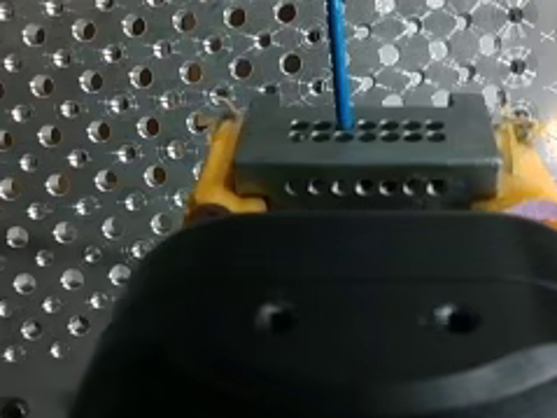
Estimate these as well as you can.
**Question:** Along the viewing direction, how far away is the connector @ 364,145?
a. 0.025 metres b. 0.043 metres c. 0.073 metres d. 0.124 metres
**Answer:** d

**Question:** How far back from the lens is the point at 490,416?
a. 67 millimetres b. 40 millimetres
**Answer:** a

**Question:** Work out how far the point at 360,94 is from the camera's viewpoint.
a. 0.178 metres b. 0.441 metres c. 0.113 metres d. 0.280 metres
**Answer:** d

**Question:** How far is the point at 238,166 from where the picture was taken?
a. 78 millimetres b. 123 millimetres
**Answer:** b

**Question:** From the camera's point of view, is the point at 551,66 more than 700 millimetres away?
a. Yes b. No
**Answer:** b

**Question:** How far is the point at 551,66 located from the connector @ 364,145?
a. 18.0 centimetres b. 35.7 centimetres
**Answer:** a

